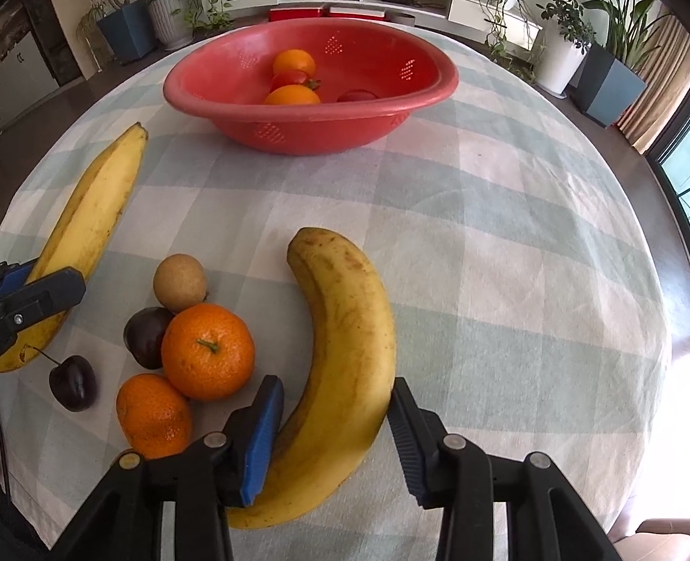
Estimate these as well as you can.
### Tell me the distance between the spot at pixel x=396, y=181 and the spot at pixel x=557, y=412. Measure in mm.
I'd say 161 mm.

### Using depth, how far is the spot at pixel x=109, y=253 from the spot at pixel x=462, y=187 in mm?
I get 230 mm.

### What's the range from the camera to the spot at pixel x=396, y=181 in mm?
Approximately 173 mm.

